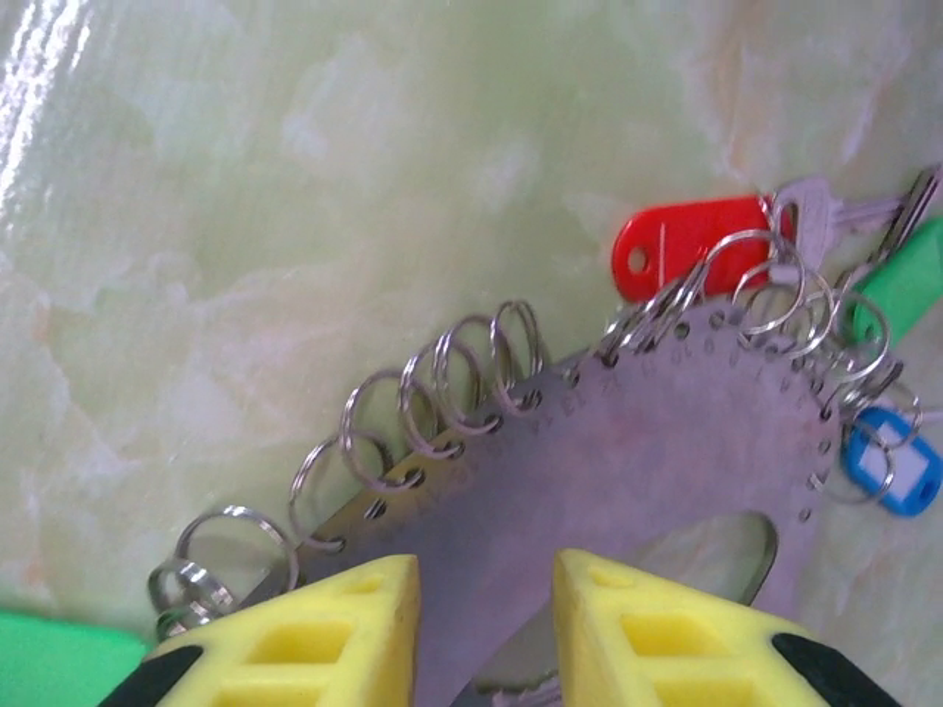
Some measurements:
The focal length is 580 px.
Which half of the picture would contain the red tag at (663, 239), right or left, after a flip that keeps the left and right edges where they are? Right.
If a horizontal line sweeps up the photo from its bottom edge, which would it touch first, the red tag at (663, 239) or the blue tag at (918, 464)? The blue tag.
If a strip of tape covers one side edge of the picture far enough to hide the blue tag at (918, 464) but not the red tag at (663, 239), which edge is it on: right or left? Right.
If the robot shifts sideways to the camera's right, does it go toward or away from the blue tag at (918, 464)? Toward.
